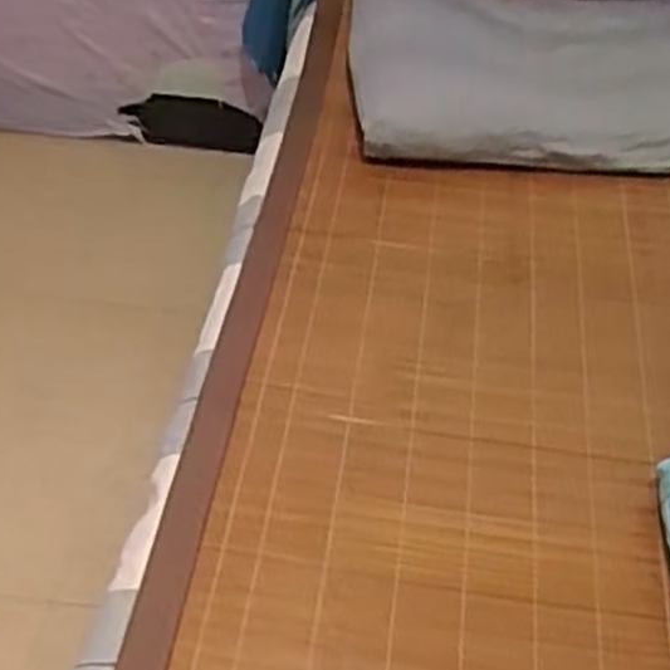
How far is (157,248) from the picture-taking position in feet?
6.177

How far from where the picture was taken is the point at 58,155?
2145 mm

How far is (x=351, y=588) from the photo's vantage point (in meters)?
0.843

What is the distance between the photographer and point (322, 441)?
964 millimetres

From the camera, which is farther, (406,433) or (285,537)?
(406,433)

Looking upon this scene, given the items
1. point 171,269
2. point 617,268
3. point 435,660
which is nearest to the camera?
point 435,660

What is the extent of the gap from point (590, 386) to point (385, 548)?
0.324 m

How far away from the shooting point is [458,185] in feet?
4.298

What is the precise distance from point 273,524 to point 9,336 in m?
1.101

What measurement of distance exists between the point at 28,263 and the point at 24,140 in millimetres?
373

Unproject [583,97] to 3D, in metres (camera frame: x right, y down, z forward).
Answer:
(0.354, -0.334, 1.359)

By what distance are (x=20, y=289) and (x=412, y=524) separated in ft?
4.117

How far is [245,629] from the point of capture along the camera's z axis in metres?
0.811

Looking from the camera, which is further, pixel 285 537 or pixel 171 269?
pixel 171 269

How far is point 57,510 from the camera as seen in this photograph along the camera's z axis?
145.4 centimetres

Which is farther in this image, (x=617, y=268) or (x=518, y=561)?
(x=617, y=268)

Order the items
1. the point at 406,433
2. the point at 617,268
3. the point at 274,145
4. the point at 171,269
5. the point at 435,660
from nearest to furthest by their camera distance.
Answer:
1. the point at 435,660
2. the point at 406,433
3. the point at 617,268
4. the point at 274,145
5. the point at 171,269

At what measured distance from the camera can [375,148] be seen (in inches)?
51.88

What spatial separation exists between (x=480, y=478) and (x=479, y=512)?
1.71 inches

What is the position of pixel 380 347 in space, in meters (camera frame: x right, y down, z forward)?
(0.053, 0.016, 1.081)

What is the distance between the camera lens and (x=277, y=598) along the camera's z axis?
833mm

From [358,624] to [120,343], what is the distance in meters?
1.040

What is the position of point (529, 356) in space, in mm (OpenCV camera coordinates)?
(222, 25, 1064)
